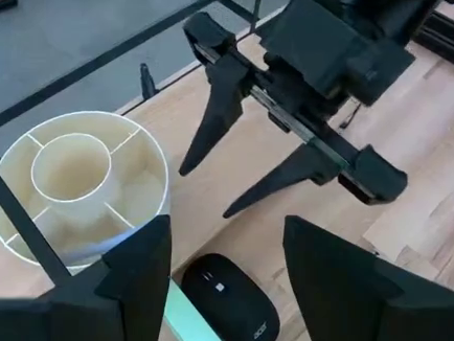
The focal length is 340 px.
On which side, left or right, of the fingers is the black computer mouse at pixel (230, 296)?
Right

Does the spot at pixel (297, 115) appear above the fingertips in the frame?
Yes

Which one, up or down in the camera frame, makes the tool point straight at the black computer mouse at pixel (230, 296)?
Down

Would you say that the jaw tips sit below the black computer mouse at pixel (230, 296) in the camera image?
No

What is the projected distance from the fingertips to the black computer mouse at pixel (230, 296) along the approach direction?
Approx. 20.0 cm

